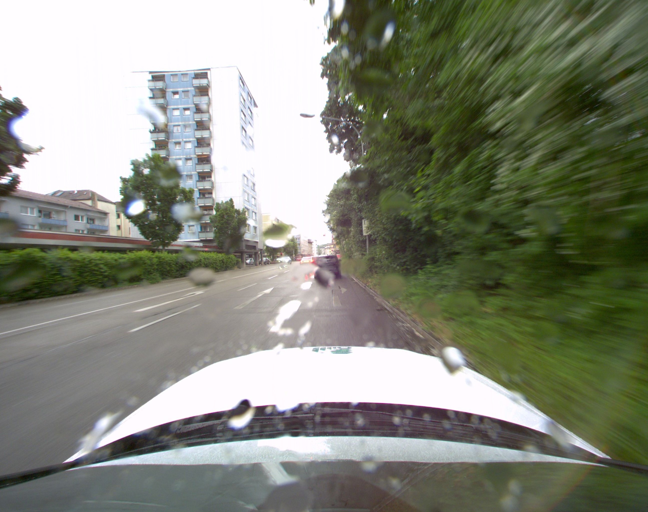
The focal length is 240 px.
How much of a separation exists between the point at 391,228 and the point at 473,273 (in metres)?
3.71

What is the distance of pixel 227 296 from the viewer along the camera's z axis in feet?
32.0

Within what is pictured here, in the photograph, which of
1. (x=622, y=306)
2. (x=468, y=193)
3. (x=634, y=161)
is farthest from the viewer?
(x=468, y=193)

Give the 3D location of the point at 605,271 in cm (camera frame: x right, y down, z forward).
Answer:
(244, 14, 214)

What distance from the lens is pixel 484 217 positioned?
3138 mm

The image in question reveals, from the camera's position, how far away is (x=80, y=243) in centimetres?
1606

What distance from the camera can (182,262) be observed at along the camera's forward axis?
2261 centimetres

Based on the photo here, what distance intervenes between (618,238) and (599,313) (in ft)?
2.38

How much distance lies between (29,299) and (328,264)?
14.7 m

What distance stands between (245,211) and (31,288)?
2665cm

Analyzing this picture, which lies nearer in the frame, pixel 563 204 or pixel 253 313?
pixel 563 204

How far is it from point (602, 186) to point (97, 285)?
20.7 metres

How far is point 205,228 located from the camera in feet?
135

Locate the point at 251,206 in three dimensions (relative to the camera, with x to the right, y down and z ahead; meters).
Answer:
(-14.00, -8.69, 44.21)

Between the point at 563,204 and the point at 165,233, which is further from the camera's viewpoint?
the point at 165,233

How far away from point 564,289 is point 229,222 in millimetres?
36162

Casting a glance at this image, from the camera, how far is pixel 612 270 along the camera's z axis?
7.29ft

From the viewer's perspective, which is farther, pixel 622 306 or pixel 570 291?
pixel 570 291

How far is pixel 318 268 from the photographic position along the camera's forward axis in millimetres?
15321

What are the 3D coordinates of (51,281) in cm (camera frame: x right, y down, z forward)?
(-1370, 133, 1199)

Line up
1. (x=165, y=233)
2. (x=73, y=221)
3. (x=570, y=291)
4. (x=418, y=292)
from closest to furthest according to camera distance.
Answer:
1. (x=570, y=291)
2. (x=418, y=292)
3. (x=165, y=233)
4. (x=73, y=221)

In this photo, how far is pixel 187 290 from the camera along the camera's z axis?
1192cm

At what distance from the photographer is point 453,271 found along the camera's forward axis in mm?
4687
